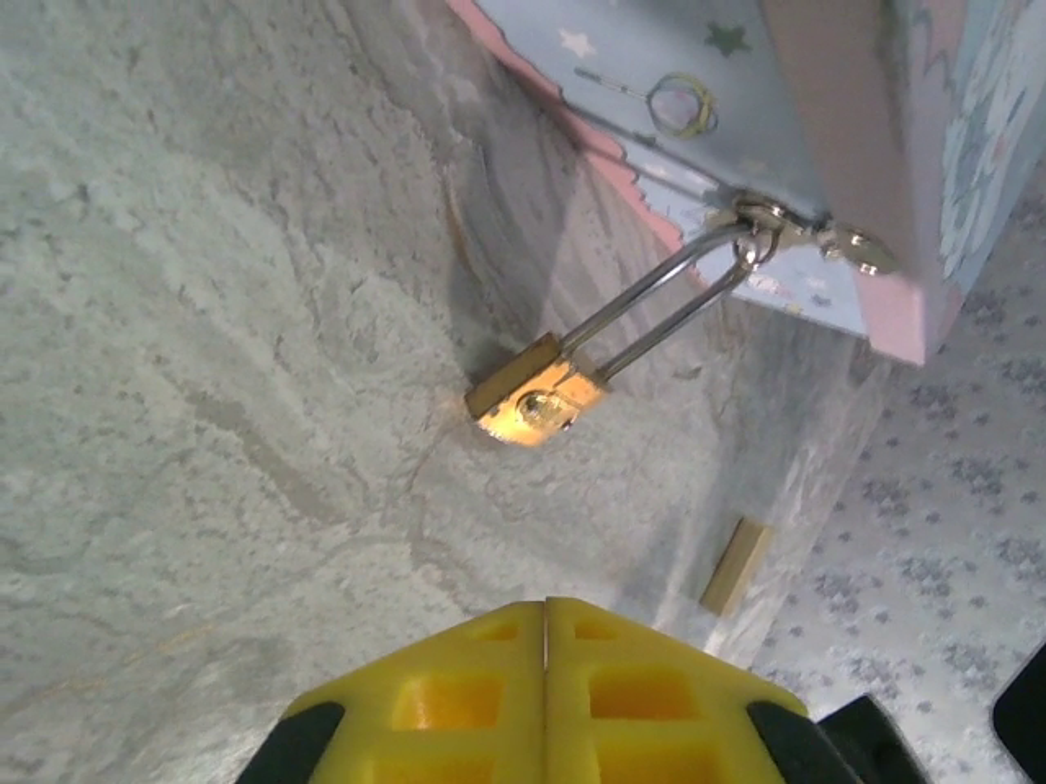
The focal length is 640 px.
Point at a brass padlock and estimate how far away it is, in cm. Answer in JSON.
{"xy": [549, 383], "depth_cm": 14.2}
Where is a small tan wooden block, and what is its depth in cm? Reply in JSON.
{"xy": [749, 543], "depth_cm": 38.2}
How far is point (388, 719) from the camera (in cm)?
6.3
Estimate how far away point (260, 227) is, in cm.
10.1
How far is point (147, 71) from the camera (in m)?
0.082
